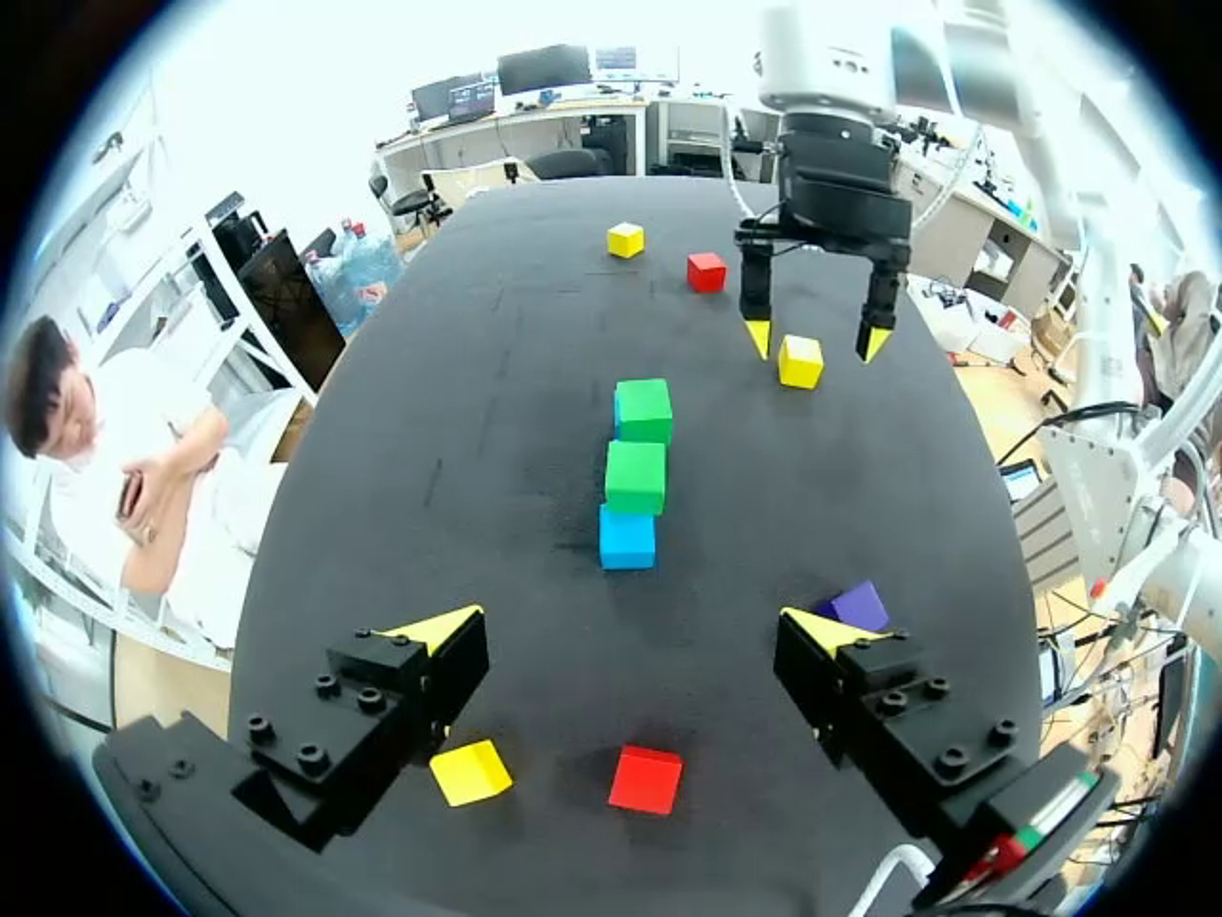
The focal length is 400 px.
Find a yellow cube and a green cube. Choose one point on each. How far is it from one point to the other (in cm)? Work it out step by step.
Yellow cube: at (799, 362), depth ≈ 28.9 cm
Green cube: at (634, 463), depth ≈ 20.9 cm
Gap in the image plane ≈ 15.3 cm
Depth gap = 28.9 - 20.9 = 8.0 cm
Distance = sqrt(gap in the image plane^2 + depth gap^2) = sqrt(15.3^2 + 8.0^2) = 17.3 cm
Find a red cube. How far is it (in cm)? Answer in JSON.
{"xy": [646, 774], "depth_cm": 15.2}
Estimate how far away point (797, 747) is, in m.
0.175
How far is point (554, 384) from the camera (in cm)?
31.8
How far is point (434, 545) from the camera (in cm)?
24.7
